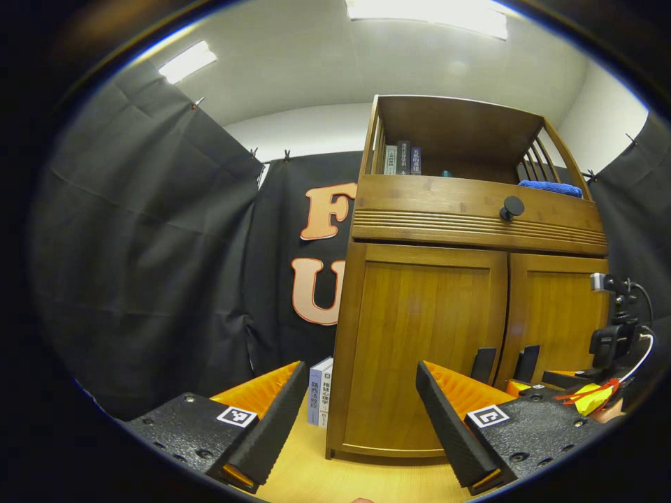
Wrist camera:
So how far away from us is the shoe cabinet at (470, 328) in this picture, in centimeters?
The camera sees the shoe cabinet at (470, 328) at a depth of 28.2 cm.
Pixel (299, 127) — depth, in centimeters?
From where the picture was taken, pixel (299, 127) is about 173.7 cm away.
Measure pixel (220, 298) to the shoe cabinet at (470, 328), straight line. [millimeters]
The 3D distance between pixel (220, 298) and the shoe cabinet at (470, 328) comes to 924 mm.
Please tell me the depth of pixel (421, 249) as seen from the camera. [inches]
From the lens, pixel (421, 249) is about 13.2 in away.
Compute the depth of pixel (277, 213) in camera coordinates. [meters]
The z-distance from the camera to pixel (277, 213) is 1.094 m.
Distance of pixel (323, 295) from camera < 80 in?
yes
